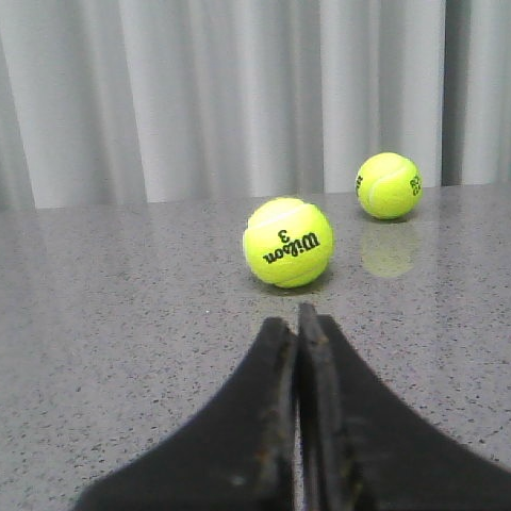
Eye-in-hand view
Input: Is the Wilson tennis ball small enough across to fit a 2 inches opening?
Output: No
